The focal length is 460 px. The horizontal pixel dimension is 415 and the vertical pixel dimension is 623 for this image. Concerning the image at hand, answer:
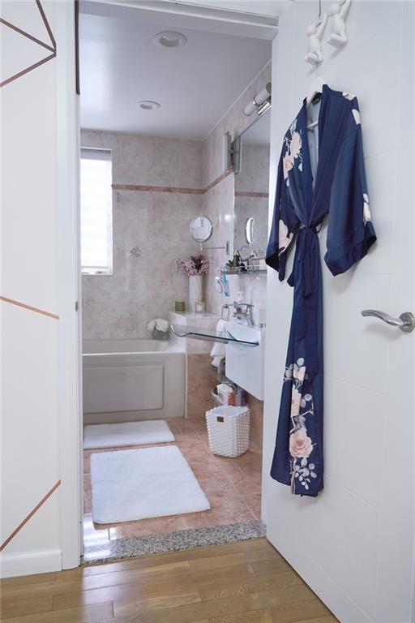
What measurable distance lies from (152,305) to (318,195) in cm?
324

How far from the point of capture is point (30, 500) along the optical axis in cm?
180

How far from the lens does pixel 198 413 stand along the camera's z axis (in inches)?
151

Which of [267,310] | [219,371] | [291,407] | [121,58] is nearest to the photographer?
[291,407]

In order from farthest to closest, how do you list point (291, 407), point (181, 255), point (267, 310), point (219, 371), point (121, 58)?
1. point (181, 255)
2. point (219, 371)
3. point (121, 58)
4. point (267, 310)
5. point (291, 407)

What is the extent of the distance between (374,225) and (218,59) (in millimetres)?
2113

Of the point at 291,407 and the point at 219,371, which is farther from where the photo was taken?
the point at 219,371

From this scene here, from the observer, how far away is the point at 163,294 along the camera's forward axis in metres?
4.66

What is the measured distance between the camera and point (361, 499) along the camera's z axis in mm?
1424

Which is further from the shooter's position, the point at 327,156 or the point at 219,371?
the point at 219,371

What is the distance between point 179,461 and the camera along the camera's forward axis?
290 centimetres

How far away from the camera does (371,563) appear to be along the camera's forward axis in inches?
53.9

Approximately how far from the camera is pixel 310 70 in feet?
5.62

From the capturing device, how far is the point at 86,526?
2123mm

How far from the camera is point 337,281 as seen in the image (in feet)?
5.08

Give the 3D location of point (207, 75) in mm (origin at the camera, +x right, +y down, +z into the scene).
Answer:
(3, -1608, 3158)

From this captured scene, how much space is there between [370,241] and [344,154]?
10.8 inches

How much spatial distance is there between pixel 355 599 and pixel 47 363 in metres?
1.34

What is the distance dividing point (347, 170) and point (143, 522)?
1.77 metres

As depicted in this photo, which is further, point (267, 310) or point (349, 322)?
point (267, 310)

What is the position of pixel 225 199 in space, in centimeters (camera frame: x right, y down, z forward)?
(15, -92, 381)

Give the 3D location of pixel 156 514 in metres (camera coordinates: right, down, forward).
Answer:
(-0.25, 0.98, 2.22)
